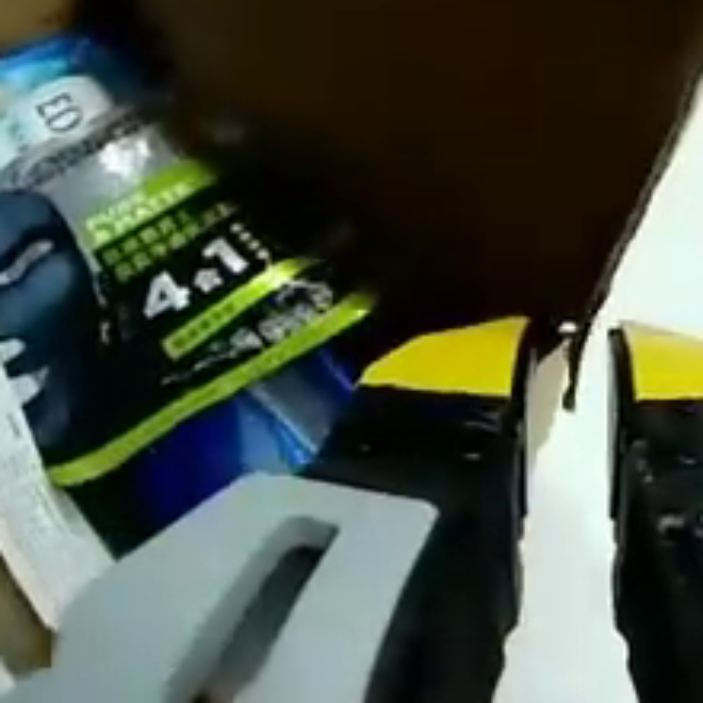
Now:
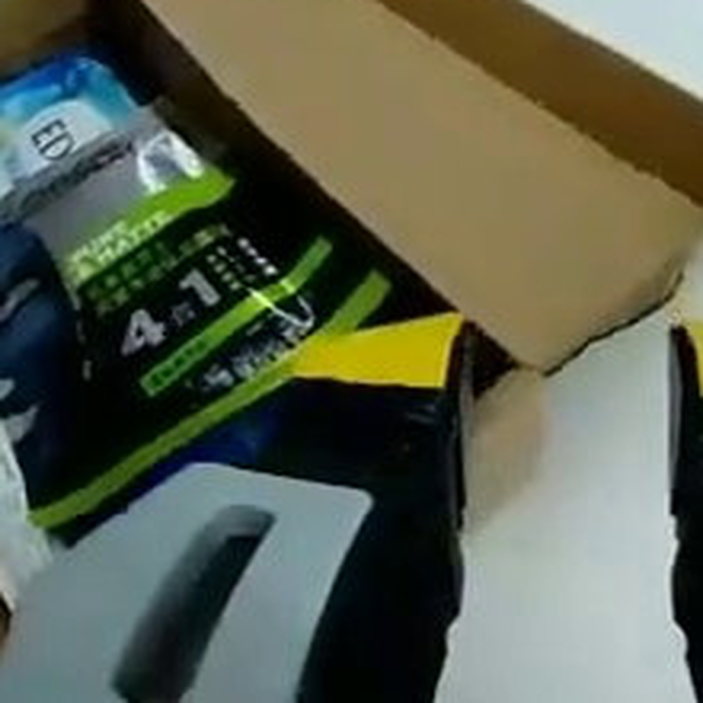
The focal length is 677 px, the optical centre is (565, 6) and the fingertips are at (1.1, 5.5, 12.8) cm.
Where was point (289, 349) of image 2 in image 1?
[319, 315]
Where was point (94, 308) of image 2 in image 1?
[113, 271]
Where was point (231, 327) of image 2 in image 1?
[258, 293]
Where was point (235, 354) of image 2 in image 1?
[263, 318]
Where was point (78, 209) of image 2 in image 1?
[92, 177]
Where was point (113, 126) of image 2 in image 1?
[123, 102]
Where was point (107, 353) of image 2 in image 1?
[128, 315]
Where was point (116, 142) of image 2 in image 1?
[129, 116]
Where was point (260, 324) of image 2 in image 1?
[287, 291]
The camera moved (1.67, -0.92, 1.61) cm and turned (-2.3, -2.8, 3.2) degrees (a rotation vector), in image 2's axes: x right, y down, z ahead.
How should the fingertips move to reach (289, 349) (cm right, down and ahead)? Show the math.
Match in image 1: (319, 315)
Lens distortion: too large to triangulate
Depth: about 14.2 cm
Right of the camera: about -6.8 cm
Down from the camera: about 8.5 cm
From the fingertips = (right, down, depth) - fingertips = (-6.8, 8.5, 14.2) - (1.1, 5.5, 12.8) = (-7.9, 3.0, 1.4) cm
Between the fingers? no
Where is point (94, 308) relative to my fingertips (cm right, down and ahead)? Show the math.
Match in image 1: (113, 271)
Lens distortion: too large to triangulate
Depth: about 14.5 cm
Right of the camera: about -13.5 cm
Down from the camera: about 8.6 cm
From the fingertips = (right, down, depth) - fingertips = (-13.5, 8.6, 14.5) - (1.1, 5.5, 12.8) = (-14.6, 3.1, 1.7) cm
Between the fingers? no
